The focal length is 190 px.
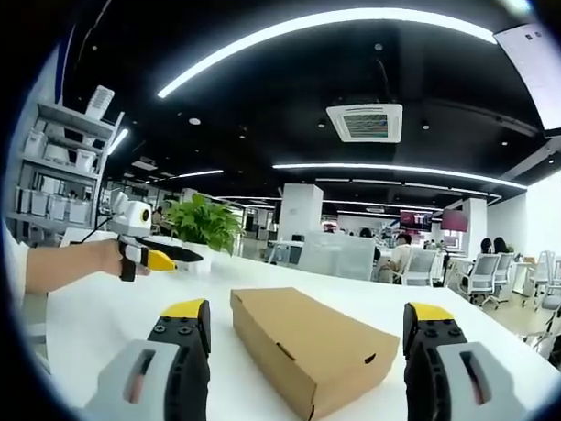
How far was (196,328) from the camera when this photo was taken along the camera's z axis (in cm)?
6.5

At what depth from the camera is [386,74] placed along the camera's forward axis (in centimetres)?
149.0

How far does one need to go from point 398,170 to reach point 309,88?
2930mm

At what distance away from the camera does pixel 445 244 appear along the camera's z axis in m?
2.368

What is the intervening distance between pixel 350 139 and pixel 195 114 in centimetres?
257.1

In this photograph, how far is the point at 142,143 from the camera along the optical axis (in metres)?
3.686

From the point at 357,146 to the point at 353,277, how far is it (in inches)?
110.66

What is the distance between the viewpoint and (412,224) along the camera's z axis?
2725 mm

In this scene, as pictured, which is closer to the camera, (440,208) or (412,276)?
(412,276)

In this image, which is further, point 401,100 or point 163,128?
point 163,128

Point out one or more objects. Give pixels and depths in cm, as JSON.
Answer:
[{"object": "plant", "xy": [205, 233], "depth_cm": 70.5}, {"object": "box", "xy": [313, 347], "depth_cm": 18.5}]

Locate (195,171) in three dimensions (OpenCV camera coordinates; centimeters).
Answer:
(-253.4, -117.2, 527.0)

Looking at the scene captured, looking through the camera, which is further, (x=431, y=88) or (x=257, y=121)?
(x=257, y=121)

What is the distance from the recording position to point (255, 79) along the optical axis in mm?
1990

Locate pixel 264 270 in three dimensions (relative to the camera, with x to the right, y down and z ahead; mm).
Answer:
(-89, 318, 999)

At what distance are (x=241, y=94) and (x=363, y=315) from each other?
275.2 cm

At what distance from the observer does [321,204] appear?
18.275 ft

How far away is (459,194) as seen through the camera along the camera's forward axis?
385.5 centimetres
